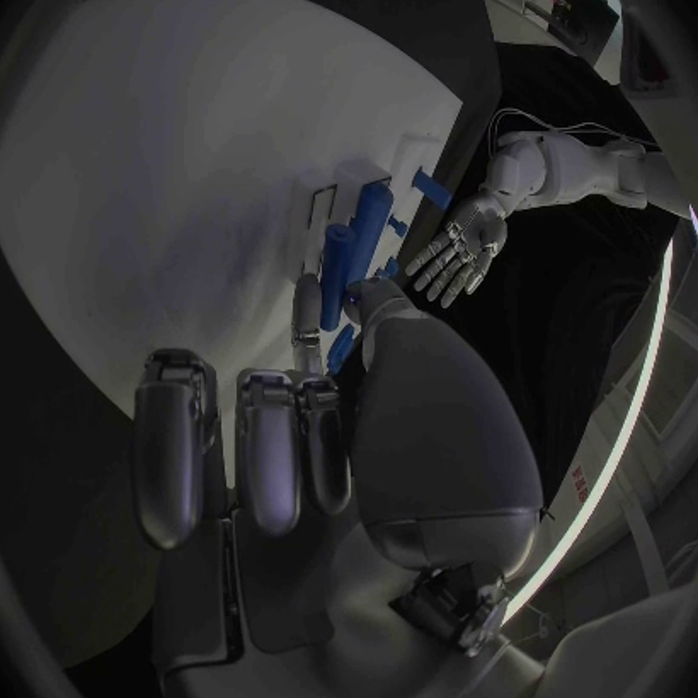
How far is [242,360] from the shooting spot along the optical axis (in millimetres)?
152

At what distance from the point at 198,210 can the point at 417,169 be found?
225 millimetres

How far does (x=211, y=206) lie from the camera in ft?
0.241

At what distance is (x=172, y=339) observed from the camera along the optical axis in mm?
88

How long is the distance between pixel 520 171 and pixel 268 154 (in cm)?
43.5

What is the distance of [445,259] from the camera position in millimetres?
362

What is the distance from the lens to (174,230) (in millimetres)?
64

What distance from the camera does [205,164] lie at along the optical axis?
60 millimetres

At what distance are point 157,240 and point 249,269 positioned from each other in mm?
54

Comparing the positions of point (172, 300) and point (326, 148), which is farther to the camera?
point (326, 148)

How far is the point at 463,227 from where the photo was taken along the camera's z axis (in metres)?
0.353

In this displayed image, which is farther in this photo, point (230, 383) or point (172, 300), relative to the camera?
point (230, 383)

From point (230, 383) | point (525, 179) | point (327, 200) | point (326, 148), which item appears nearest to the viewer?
point (326, 148)

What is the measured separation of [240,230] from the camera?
9.3 centimetres

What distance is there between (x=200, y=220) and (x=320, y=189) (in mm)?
69

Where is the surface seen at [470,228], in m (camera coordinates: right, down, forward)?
(0.214, -0.169, 0.349)

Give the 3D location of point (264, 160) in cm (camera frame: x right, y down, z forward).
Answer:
(-3.5, -6.3, 7.9)

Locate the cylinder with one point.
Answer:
[341,261]
